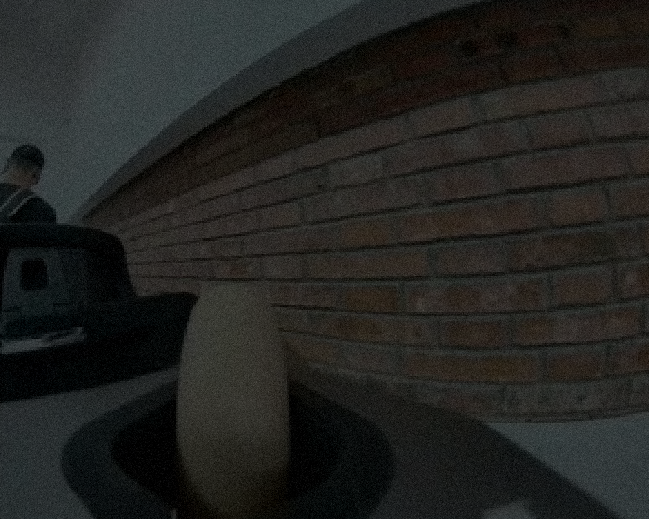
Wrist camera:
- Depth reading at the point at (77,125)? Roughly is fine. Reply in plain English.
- Maybe 110 centimeters.
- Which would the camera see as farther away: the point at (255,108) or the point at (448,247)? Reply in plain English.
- The point at (255,108) sits farther back.
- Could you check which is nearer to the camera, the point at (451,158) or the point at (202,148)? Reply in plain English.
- Going with the point at (451,158).
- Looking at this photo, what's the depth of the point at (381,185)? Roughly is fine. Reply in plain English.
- 47 centimeters, roughly.
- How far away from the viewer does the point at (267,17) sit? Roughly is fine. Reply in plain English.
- 38 centimeters from the camera.
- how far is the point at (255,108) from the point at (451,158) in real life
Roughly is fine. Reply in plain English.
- They're about 48 centimeters apart.
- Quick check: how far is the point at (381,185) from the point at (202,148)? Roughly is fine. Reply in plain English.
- About 56 centimeters, straight-line.
